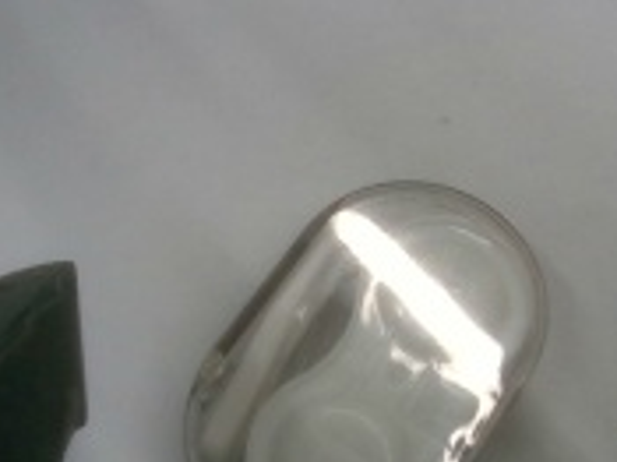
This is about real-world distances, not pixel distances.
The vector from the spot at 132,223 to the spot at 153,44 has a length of 0.042 metres.
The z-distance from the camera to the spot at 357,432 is 0.106 metres.
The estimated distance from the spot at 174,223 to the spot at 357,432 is 0.056 metres.
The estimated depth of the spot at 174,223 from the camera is 0.142 metres.
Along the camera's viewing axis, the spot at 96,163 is 0.148 metres out.
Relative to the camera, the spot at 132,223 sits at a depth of 0.142 metres.
